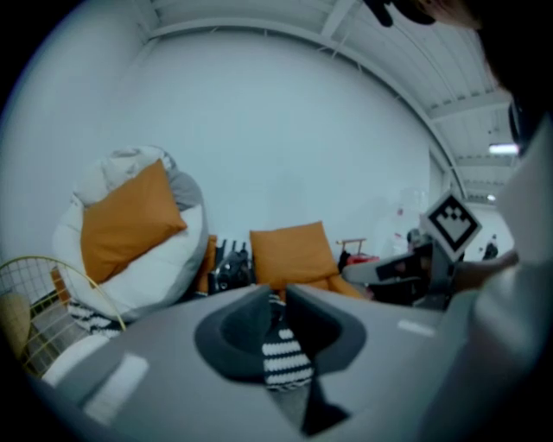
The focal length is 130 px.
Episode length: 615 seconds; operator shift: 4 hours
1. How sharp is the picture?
Rather soft and slightly blurry
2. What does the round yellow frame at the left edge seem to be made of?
It seems to be made of thin metal wire.
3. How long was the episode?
615 seconds
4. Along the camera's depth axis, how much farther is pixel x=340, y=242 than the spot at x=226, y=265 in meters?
My estimate is 0.367 m.
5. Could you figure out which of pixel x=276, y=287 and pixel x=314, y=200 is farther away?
Pixel x=314, y=200 sits farther back.
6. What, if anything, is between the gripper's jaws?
A black and white striped knitted-looking item appears between the jaws, though it isn't clear whether they are gripping it.
